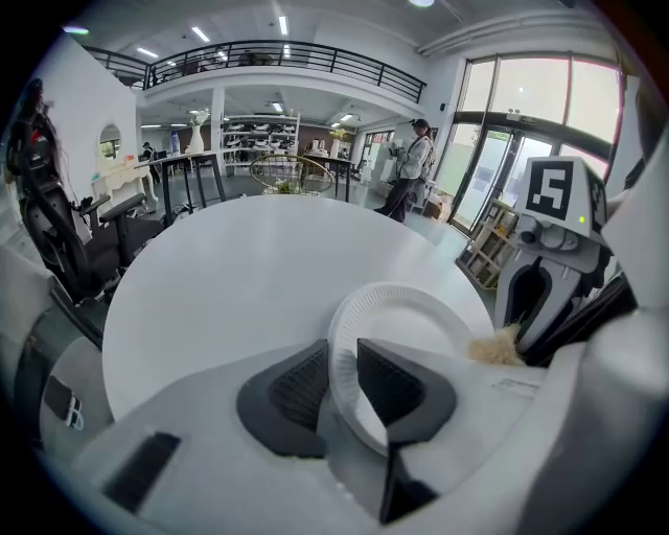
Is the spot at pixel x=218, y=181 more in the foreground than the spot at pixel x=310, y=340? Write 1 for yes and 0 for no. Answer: 0
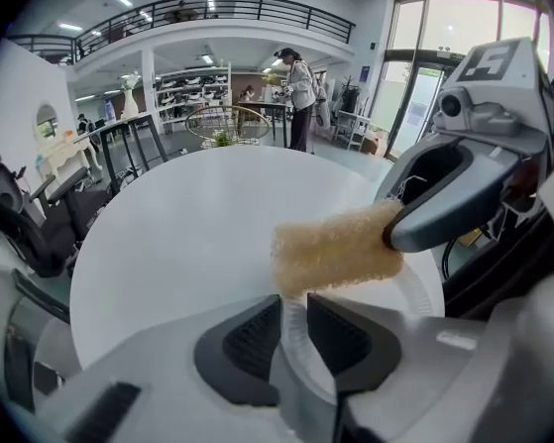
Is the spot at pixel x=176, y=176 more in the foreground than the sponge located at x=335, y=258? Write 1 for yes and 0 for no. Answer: 0
